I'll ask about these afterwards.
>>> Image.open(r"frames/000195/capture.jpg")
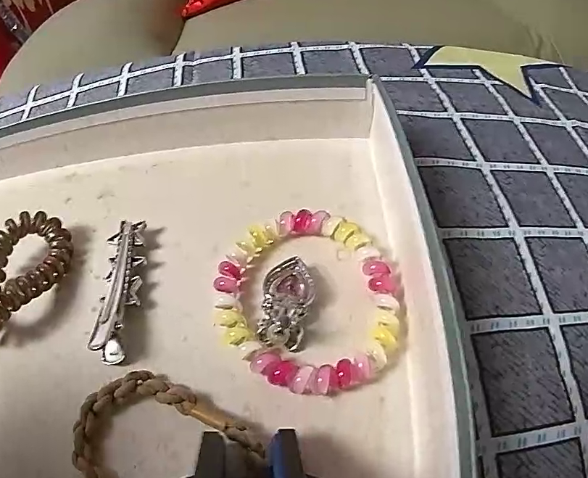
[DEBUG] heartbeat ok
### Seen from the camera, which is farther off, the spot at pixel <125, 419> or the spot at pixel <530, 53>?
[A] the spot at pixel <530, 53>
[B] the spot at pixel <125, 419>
[A] the spot at pixel <530, 53>

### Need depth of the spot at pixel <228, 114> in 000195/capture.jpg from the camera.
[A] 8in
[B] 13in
[A] 8in

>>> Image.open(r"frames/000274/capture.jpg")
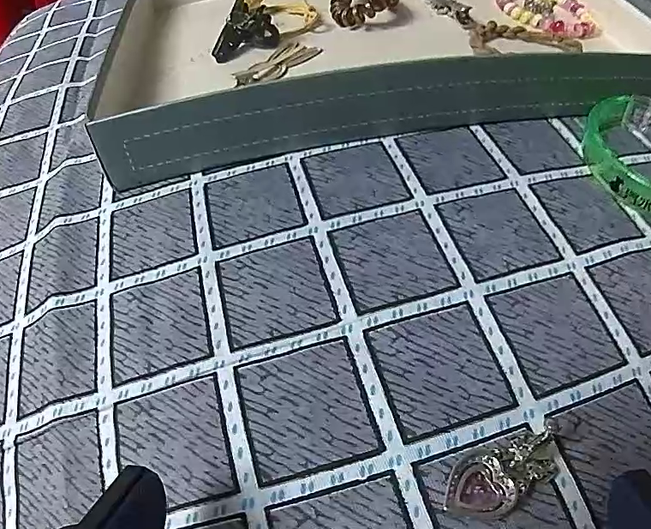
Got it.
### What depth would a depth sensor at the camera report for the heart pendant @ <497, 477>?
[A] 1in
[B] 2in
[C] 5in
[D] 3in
[C] 5in

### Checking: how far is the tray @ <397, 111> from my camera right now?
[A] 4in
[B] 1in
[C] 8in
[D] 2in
[C] 8in

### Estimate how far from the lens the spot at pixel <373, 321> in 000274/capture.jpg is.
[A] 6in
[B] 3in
[A] 6in

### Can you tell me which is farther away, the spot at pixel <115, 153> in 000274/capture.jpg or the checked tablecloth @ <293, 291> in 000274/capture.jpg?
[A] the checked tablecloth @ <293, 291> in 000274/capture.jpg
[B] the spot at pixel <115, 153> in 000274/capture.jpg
[B] the spot at pixel <115, 153> in 000274/capture.jpg

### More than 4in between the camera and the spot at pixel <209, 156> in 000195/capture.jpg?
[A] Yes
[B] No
[A] Yes

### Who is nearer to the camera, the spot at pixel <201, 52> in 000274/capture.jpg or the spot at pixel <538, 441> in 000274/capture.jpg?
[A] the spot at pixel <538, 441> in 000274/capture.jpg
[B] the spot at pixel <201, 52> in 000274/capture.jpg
[A] the spot at pixel <538, 441> in 000274/capture.jpg

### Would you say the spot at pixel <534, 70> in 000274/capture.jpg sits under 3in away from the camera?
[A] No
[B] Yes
[A] No

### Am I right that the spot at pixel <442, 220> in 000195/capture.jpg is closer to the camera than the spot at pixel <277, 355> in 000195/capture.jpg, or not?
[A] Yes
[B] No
[B] No

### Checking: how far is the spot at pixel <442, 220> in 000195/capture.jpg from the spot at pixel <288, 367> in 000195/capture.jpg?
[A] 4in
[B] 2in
[A] 4in

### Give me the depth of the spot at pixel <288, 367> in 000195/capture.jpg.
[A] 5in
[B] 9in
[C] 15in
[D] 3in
[A] 5in

